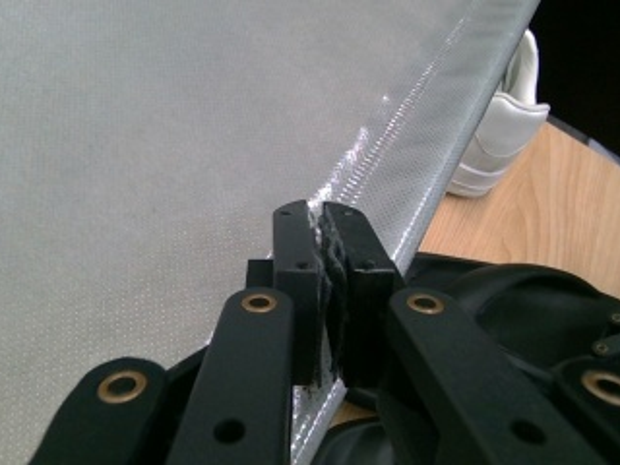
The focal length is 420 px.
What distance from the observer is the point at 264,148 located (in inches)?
6.85

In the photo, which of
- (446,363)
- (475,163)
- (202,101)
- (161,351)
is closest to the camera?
(446,363)

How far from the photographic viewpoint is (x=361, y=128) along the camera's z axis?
0.607 feet

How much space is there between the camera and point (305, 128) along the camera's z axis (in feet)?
0.594

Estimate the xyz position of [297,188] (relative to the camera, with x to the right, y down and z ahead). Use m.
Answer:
(-0.005, -0.017, 0.169)

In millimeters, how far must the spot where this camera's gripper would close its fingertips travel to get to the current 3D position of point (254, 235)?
51

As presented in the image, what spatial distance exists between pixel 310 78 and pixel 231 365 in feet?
0.523

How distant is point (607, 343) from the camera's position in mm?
270

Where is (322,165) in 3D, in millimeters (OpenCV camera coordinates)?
(5, -28, 175)

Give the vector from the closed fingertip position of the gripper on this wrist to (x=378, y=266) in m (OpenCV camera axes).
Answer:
(0.013, 0.005, -0.029)

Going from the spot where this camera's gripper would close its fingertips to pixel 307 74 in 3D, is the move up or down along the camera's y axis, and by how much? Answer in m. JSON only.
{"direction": "up", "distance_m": 0.074}

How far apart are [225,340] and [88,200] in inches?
4.36

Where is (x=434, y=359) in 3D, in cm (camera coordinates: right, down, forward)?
(1.8, 1.8, 6.2)

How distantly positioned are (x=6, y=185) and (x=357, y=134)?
0.138 meters

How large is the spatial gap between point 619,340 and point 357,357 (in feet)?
0.838

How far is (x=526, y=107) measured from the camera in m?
0.334

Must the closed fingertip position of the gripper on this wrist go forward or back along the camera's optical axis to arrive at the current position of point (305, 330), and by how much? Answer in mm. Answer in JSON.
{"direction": "back", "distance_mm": 28}

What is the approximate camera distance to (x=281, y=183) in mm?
169

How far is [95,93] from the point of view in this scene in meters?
0.166

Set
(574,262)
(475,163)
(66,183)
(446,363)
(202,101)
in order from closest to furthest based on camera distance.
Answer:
(446,363) → (66,183) → (202,101) → (475,163) → (574,262)

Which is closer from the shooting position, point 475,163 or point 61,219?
point 61,219

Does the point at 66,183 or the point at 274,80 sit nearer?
the point at 66,183

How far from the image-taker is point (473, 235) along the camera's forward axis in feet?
1.298

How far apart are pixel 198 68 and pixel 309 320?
141mm

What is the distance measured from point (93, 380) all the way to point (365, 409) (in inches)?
10.55

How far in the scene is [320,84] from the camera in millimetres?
191

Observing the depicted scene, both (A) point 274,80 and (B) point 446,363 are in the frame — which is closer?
(B) point 446,363
